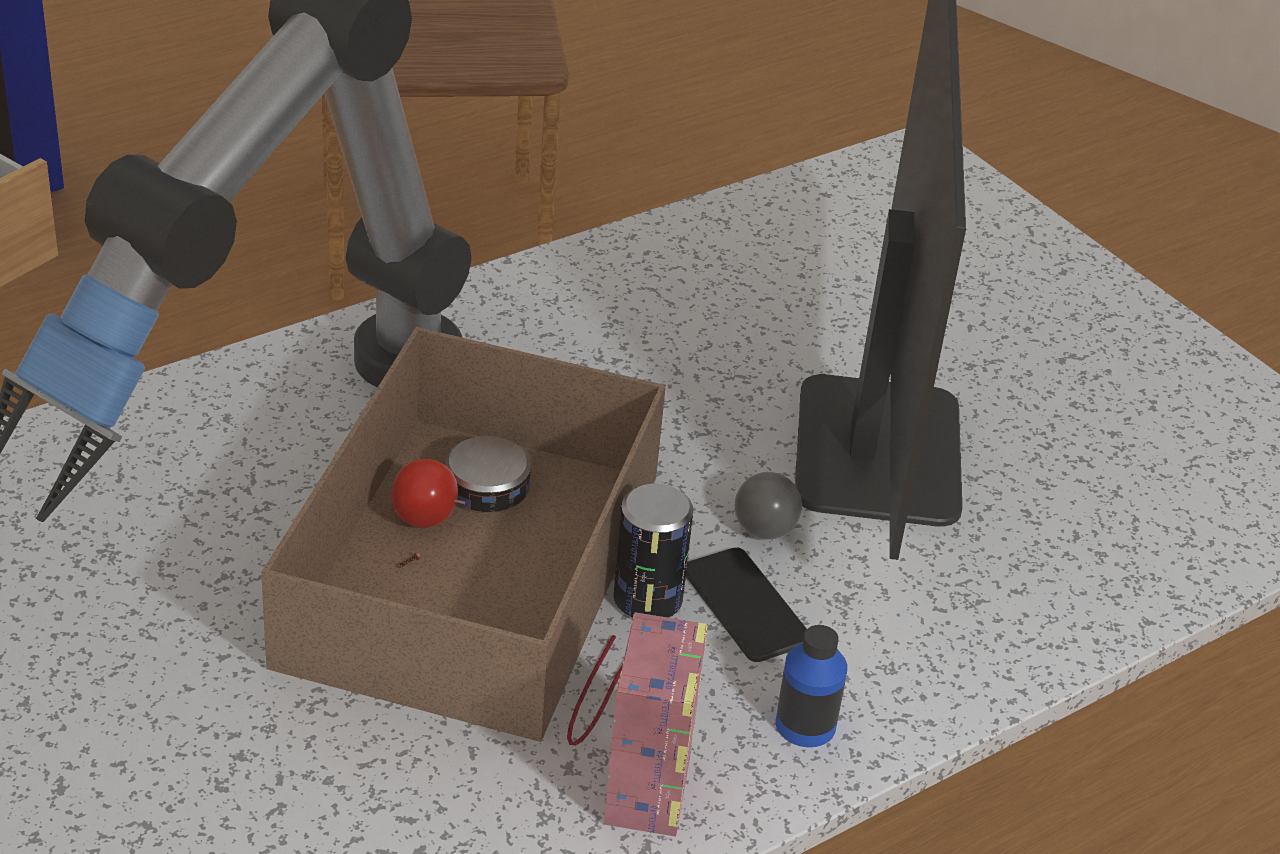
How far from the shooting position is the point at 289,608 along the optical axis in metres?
1.856

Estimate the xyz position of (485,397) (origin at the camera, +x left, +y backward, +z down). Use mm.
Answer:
(156, -2149, -30)

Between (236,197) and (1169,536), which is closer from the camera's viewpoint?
(1169,536)

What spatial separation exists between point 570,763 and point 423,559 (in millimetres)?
287

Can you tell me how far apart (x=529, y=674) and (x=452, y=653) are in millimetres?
70

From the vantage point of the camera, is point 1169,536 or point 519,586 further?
point 1169,536

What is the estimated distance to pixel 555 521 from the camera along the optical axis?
2.091m

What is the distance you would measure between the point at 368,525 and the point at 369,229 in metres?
0.298

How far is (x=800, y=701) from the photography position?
1855mm

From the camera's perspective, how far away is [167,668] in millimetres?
1905

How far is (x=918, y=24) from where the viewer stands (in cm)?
490.3

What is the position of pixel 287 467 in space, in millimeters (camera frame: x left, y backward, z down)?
(353, -2128, 41)

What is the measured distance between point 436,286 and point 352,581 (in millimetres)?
336

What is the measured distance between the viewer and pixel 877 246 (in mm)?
2511

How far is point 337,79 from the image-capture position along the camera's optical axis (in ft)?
6.377

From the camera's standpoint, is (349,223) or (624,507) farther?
(349,223)

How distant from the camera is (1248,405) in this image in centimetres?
232.4

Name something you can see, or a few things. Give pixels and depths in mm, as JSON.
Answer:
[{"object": "monitor", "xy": [901, 331], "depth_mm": 2066}, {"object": "can", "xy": [653, 550], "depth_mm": 1933}]
